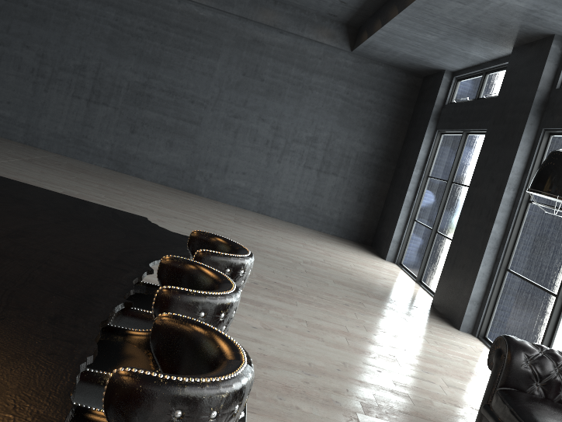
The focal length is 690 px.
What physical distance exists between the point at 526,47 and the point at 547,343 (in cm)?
418

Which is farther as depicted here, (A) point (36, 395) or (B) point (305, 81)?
(B) point (305, 81)

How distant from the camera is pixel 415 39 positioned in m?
11.0

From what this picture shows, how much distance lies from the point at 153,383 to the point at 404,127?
1377 centimetres

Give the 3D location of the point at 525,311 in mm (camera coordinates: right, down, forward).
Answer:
(2701, 1107, 7558)

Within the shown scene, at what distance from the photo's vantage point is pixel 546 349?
15.3ft

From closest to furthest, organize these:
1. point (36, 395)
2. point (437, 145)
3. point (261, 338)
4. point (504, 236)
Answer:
point (36, 395) < point (261, 338) < point (504, 236) < point (437, 145)

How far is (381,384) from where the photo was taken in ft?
17.9

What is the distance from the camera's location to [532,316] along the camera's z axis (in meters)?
7.35

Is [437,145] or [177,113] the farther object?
[177,113]

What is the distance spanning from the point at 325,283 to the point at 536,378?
4.60 meters

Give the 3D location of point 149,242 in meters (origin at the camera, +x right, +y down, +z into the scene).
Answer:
(-0.66, 0.15, 3.49)

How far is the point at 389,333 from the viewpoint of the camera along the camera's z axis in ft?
23.8

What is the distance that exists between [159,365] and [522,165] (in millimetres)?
7408

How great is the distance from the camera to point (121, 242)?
328cm

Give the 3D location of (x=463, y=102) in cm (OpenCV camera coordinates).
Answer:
(315, -187, 1176)

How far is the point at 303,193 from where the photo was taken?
48.2 ft

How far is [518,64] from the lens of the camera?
9.14 m

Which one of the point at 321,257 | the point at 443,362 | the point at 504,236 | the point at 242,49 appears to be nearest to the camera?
the point at 443,362

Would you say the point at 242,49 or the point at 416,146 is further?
the point at 242,49

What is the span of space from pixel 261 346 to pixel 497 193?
4410 mm

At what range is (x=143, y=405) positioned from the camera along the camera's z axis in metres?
1.33

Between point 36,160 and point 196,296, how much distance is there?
36.7 ft
